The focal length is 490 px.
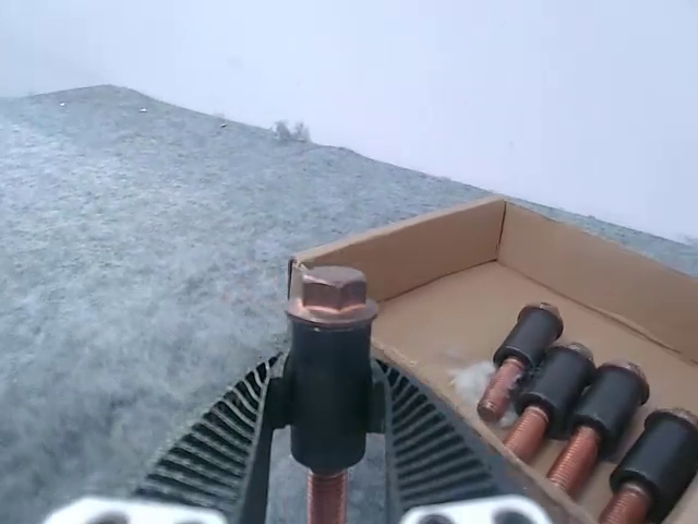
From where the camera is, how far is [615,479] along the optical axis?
17.5 cm

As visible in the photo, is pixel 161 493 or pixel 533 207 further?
pixel 533 207

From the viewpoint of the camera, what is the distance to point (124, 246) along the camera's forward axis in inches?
12.07

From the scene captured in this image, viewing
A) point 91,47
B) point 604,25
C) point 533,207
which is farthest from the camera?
point 91,47

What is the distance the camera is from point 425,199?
0.432 meters

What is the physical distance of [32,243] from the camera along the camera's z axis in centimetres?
29.9

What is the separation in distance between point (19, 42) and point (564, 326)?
0.941m

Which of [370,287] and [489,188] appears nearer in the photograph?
[370,287]

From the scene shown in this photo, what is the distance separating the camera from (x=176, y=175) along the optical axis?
16.91 inches

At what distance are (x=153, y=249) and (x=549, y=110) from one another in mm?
335

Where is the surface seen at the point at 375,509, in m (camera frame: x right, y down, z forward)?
(0.005, 0.080, 0.160)

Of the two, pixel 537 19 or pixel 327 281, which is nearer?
pixel 327 281

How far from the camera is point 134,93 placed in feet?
2.261

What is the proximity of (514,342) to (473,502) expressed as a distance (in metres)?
0.160

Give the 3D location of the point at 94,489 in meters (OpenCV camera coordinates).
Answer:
(-0.084, 0.072, 0.156)

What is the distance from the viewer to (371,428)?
0.384 ft

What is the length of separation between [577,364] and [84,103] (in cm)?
64.6

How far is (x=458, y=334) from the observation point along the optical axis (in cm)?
25.4

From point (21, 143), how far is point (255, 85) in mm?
247

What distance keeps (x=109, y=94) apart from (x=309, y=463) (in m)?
0.697

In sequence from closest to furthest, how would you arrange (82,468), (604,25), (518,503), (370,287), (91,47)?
(518,503)
(82,468)
(370,287)
(604,25)
(91,47)

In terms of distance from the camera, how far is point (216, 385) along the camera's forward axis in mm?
205

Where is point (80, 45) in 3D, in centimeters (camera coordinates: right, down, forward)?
(-40.7, -31.7, 71.7)
